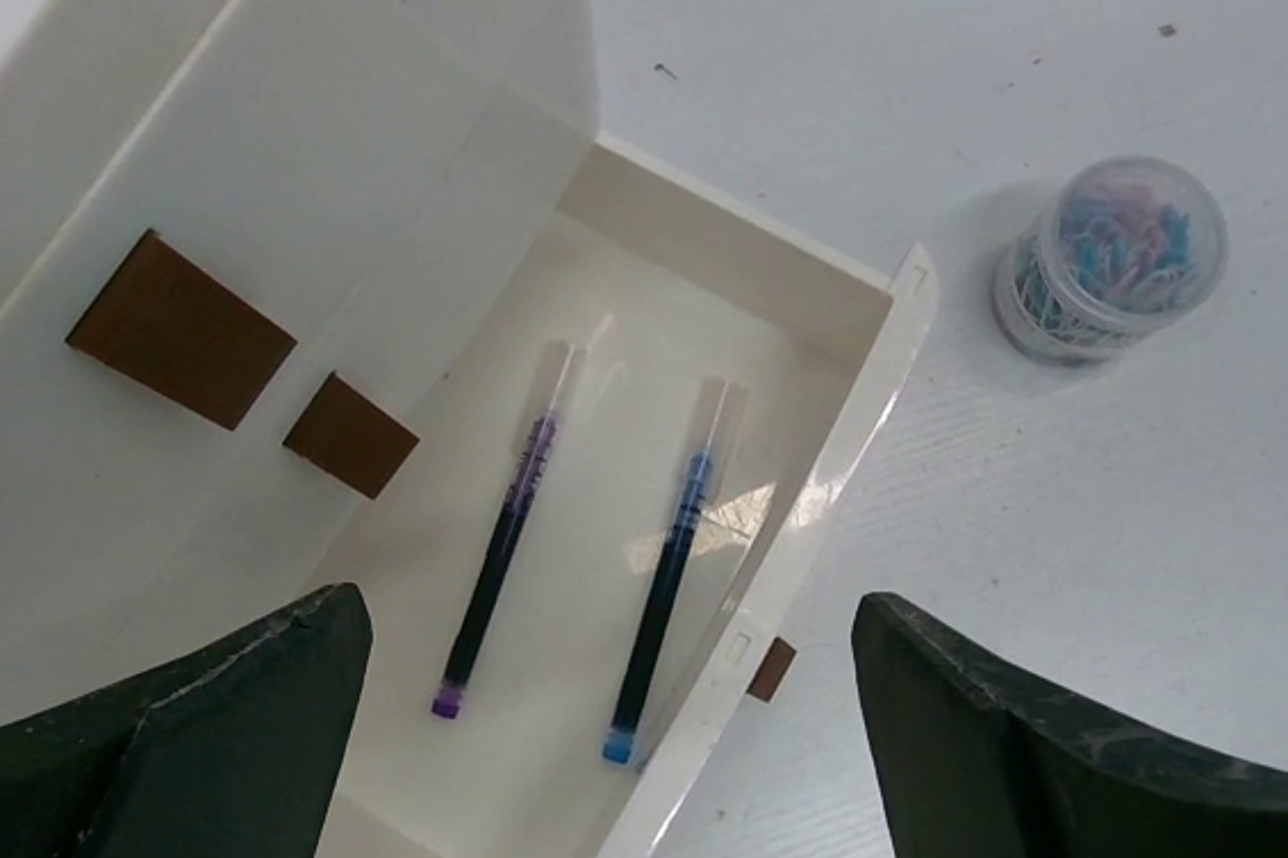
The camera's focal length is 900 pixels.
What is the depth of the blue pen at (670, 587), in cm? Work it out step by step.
True size ≈ 14.6 cm
Opposite edges: (621, 764), (728, 383)
Apparent size = √((728 - 621)² + (764 - 383)²) = 396 px
Distance from the camera = focal length · true size / apparent size = 900 · 14.6 / 396 = 33.2 cm
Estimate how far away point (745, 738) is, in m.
0.326
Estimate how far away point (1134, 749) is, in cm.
8.1
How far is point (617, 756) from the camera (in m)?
0.318
